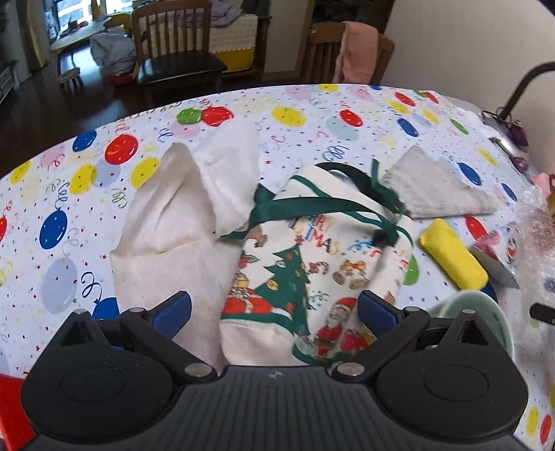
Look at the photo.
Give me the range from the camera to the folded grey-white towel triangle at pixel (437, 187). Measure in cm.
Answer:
26.0 cm.
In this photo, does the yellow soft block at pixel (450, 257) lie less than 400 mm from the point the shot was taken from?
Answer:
Yep.
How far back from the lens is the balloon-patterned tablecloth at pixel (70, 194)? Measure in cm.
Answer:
21.3 cm.
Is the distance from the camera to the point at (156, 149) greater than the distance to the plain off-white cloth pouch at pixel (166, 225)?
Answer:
Yep.
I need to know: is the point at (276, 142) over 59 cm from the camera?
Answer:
Nope.
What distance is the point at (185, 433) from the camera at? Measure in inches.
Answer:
1.4 in.
